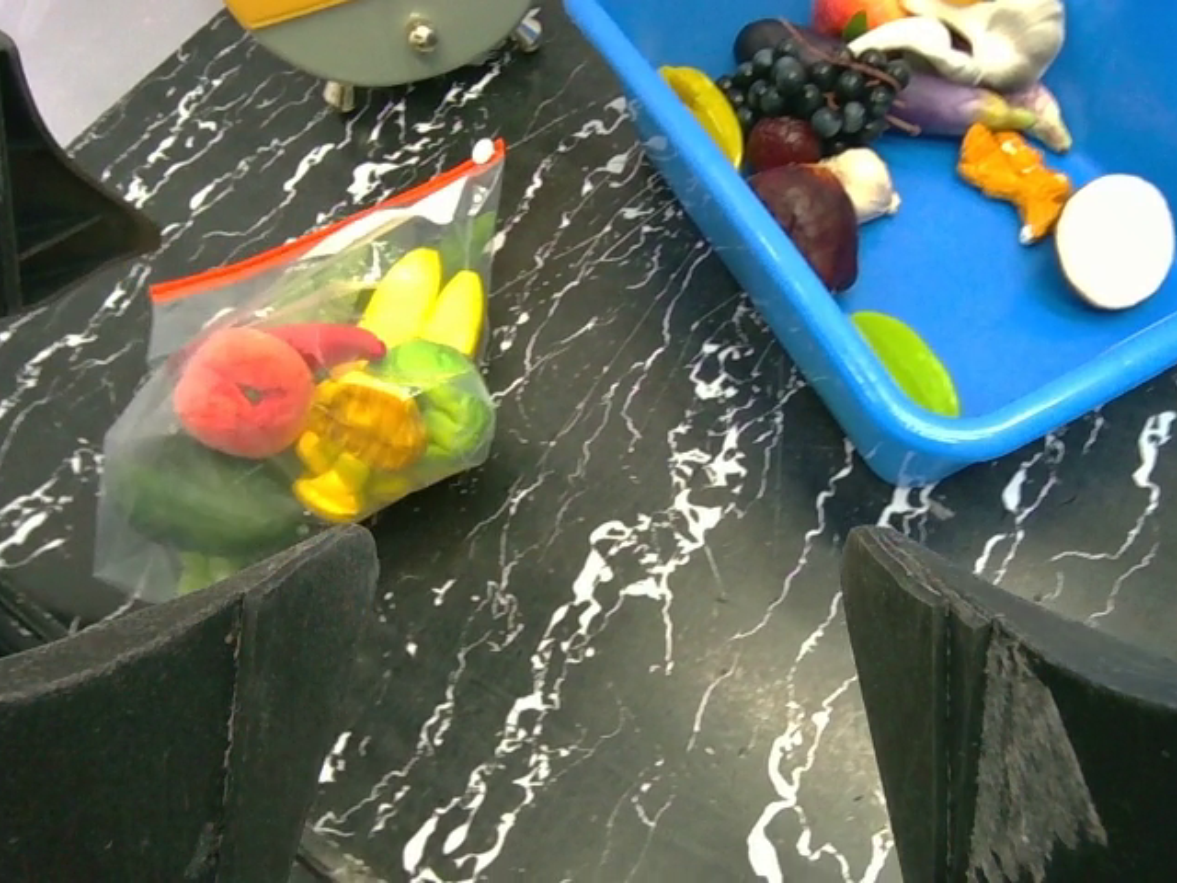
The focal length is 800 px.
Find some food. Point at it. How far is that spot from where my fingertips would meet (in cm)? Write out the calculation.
Where the fingertips would meet: at (605, 542), depth ~ 14.9 cm
Food: at (1117, 221), depth ~ 45.9 cm
Forward = object depth - fingertip depth = 45.9 - 14.9 = 31.0 cm
Right of the fingertips ~ 27.9 cm
Down from the fingertips ~ -14.9 cm
Distance = sqrt(forward**2 + right**2 + down**2) = sqrt(31.0**2 + 27.9**2 + (-14.9)**2) = 44.3 cm
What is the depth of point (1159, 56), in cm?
45.9
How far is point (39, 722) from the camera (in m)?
0.07
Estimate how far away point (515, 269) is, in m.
0.54
